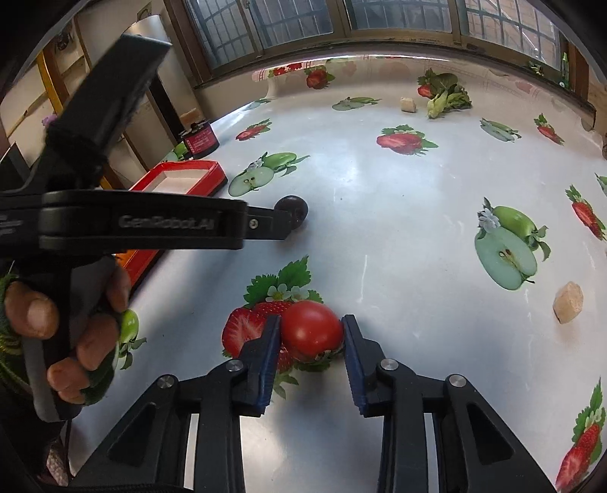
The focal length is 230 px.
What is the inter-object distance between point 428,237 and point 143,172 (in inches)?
90.02

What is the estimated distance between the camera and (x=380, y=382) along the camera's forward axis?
70mm

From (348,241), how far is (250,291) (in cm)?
8.0

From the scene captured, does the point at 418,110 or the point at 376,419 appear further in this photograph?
the point at 418,110

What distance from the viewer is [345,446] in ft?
0.30

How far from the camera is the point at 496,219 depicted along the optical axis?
147mm

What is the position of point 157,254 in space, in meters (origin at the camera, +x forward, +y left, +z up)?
(0.212, 0.163, 0.007)

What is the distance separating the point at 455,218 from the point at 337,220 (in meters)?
0.10

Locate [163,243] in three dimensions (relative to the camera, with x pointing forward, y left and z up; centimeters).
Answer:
(6.9, 5.1, 0.6)

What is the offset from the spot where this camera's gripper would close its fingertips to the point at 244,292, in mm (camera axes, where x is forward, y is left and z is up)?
(34, 48, 14)

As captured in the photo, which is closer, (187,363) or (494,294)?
(494,294)

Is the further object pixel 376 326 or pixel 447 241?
pixel 447 241

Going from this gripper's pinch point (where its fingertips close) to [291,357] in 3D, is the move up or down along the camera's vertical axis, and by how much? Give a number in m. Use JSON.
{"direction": "down", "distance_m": 0.020}

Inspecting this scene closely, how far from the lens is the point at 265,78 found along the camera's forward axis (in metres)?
0.41

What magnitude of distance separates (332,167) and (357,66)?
366 mm

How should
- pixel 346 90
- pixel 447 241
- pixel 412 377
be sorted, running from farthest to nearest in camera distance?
pixel 346 90, pixel 447 241, pixel 412 377

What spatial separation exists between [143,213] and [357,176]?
193mm

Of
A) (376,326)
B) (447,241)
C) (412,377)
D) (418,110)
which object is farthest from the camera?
(418,110)

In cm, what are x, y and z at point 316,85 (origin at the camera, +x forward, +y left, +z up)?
(44.3, -1.7, 41.9)

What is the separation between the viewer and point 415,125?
26.4 cm

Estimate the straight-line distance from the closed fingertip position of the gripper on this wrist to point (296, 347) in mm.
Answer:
25

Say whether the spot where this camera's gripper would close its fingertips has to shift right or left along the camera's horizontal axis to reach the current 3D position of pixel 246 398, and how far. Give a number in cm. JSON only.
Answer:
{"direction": "left", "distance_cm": 2.1}

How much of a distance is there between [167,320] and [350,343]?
15.3 cm

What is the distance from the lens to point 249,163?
0.28 metres

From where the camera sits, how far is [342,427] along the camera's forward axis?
0.10 m

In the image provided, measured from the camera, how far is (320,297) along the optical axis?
0.15 metres

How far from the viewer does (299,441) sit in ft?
0.32
